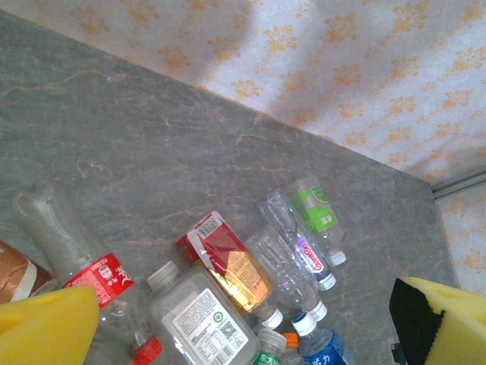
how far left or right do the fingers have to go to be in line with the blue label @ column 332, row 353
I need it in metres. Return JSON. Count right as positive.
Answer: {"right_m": 0.125}
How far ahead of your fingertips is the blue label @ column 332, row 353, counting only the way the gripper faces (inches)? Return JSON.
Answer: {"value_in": 7.8}
